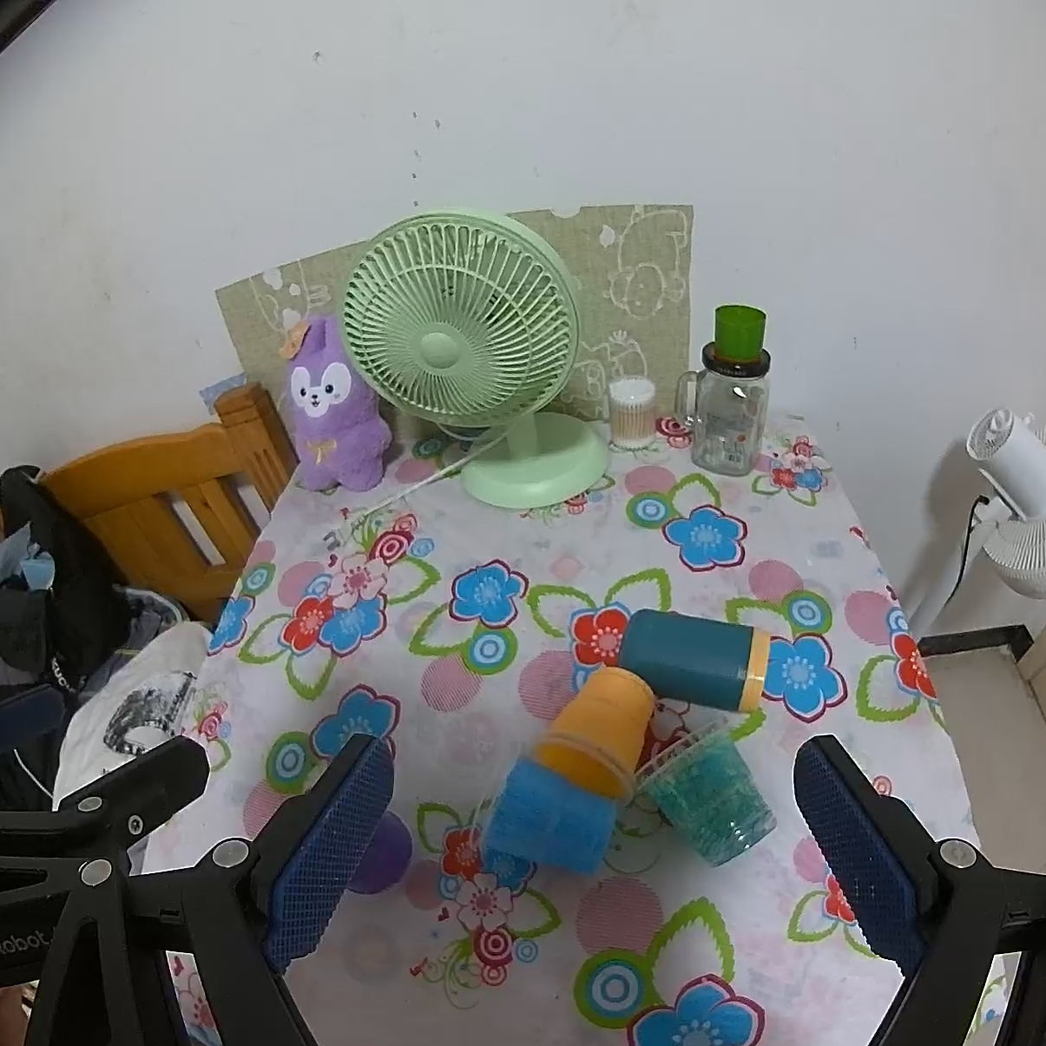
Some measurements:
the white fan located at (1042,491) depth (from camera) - 52.2 cm
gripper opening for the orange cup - 5.8 cm
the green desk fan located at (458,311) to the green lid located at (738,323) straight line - 26.8 cm
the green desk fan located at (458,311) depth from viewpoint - 35.9 cm
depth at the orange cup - 31.9 cm
